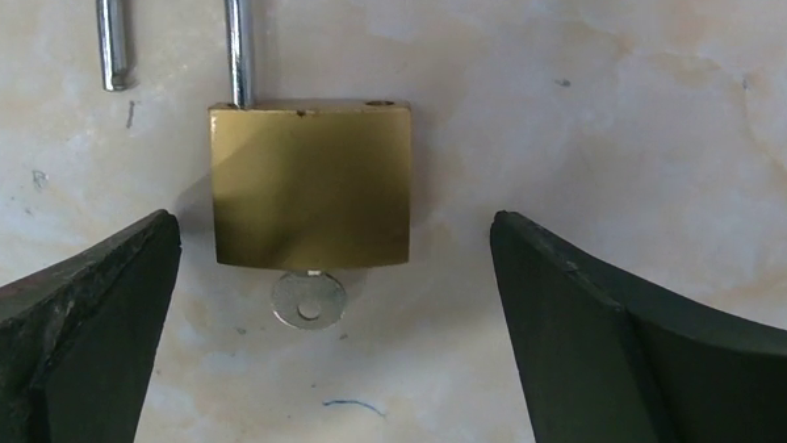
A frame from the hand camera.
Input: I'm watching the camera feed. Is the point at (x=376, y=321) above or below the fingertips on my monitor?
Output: below
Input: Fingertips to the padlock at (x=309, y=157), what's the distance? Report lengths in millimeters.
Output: 26mm
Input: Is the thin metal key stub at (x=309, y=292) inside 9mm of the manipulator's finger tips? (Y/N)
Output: N
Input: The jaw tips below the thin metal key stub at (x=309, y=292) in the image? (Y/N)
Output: N
